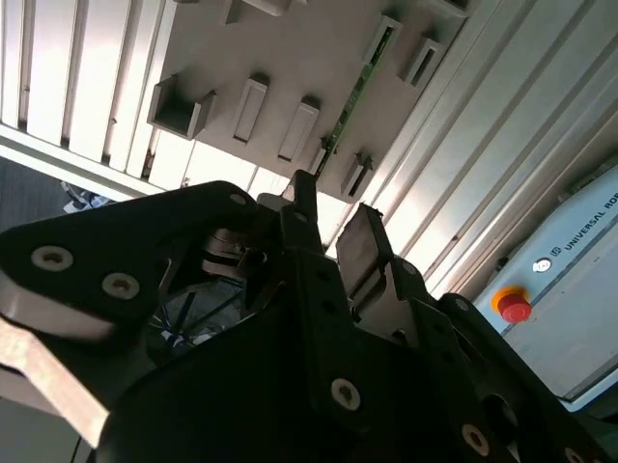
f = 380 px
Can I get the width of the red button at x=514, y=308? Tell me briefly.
Approximately 27 millimetres.
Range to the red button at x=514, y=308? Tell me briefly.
Depth: 371 millimetres.
